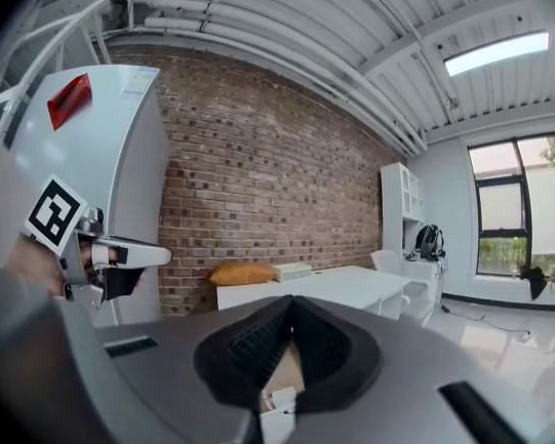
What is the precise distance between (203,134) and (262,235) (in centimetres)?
77.5

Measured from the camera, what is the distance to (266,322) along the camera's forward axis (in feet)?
0.262

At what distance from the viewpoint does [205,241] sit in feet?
2.956

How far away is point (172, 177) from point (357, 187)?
162.9 cm

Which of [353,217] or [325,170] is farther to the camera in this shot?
[353,217]

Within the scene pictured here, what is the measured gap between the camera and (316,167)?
126.0 cm

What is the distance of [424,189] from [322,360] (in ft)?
10.433

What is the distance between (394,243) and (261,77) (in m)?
2.162

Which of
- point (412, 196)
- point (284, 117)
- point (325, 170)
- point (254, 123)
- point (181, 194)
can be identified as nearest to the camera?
point (181, 194)

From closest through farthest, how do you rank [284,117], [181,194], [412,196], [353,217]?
[181,194] < [284,117] < [353,217] < [412,196]

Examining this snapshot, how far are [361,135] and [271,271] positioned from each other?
6.151 feet

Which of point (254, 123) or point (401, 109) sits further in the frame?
point (401, 109)

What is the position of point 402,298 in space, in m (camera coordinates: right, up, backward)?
(0.920, -0.590, -0.867)

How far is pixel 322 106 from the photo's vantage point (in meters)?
1.337

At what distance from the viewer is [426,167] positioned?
1913 millimetres

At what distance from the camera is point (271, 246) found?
1077 millimetres

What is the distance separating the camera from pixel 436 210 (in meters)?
1.776

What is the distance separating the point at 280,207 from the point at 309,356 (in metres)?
1.048

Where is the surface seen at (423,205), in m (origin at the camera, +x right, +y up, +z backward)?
(2.284, 0.256, -1.813)

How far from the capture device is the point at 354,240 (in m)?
1.452

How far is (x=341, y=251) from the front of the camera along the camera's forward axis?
4.477 ft

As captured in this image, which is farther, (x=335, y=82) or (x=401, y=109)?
(x=401, y=109)

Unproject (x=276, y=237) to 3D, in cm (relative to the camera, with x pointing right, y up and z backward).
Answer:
(-0.8, -11.0, -109.5)
